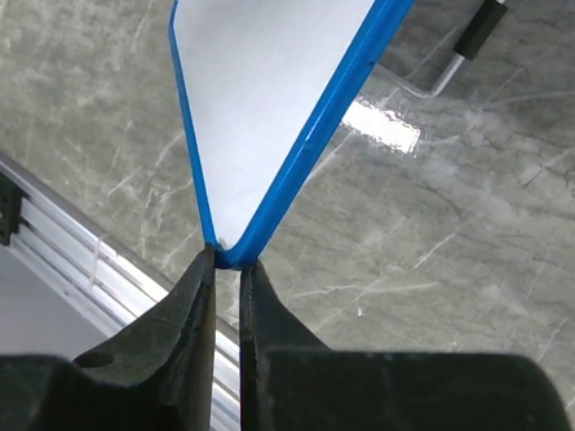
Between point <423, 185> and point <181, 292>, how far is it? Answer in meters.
0.191 meters
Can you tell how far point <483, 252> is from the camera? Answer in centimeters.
26.6 centimeters
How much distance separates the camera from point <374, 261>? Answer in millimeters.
298 millimeters
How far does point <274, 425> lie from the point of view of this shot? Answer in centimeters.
3.1 centimeters
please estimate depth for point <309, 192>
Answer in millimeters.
306 millimeters
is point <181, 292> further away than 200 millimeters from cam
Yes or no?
no
